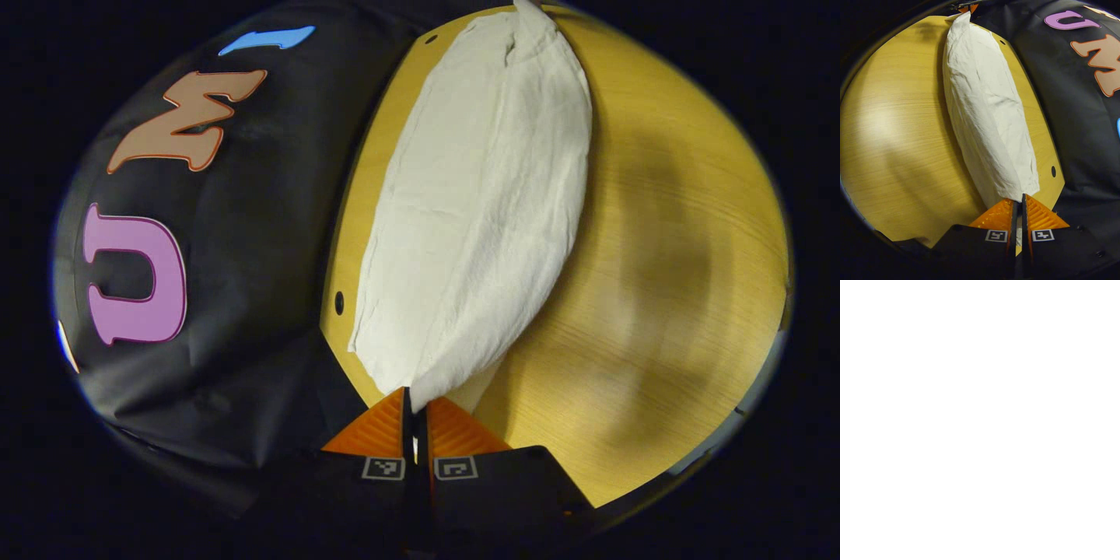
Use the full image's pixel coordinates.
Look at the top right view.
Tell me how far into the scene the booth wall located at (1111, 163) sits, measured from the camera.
319 mm
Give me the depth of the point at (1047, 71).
468 mm
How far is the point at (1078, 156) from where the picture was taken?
447 mm
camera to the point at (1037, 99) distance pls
548 mm
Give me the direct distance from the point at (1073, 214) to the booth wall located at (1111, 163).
447 mm
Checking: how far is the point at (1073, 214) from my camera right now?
474 mm
